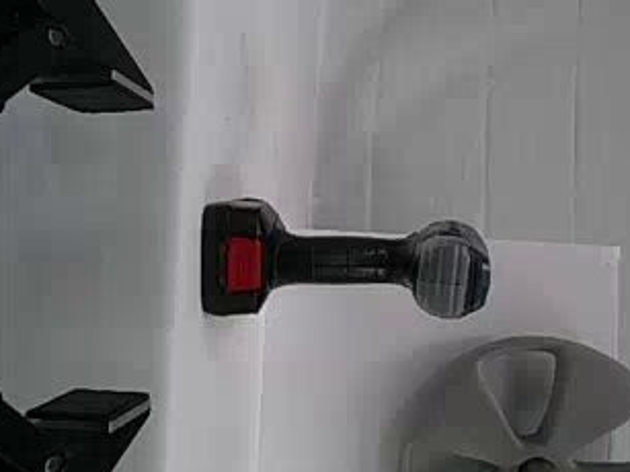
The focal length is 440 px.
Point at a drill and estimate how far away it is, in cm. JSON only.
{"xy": [341, 259], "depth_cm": 25.1}
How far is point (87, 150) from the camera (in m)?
0.208
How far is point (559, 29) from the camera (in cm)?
113.5
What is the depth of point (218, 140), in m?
0.268
